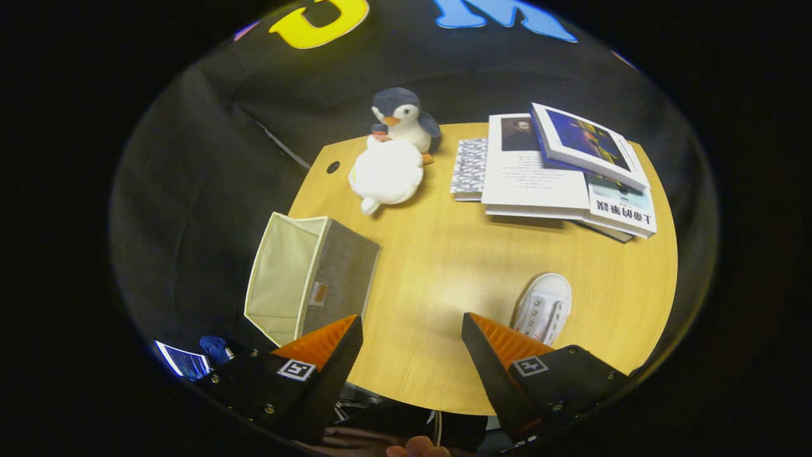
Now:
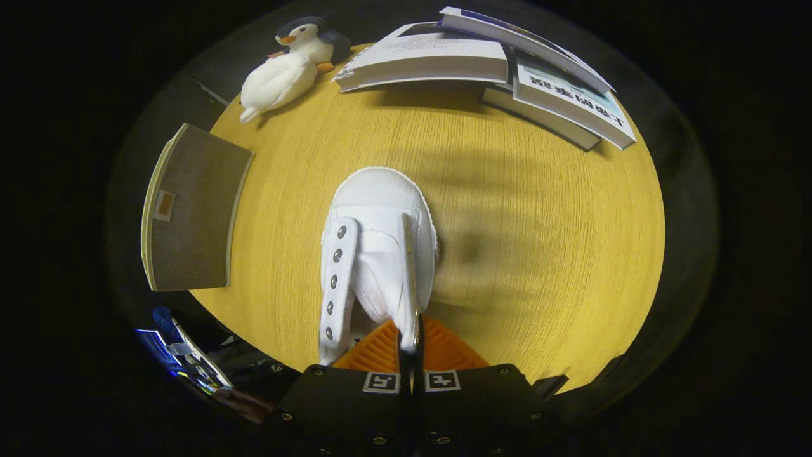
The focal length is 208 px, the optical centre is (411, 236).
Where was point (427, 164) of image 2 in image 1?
[531, 270]
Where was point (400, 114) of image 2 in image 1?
[509, 230]
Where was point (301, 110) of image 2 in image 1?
[419, 210]
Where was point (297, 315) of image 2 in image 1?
[432, 370]
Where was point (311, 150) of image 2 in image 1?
[444, 254]
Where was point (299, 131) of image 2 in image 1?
[427, 234]
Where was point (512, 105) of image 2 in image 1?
[580, 220]
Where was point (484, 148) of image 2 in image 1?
[563, 257]
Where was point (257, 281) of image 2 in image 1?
[394, 348]
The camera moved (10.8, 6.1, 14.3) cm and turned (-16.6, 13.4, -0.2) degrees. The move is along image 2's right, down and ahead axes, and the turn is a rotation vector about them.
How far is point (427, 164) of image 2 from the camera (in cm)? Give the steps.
Same point in image 1: (531, 270)
Lens distortion: too large to triangulate
Depth by eye: about 21.1 cm
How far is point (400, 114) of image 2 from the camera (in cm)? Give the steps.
Same point in image 1: (509, 230)
Lens distortion: too large to triangulate
Depth by eye: about 22.2 cm
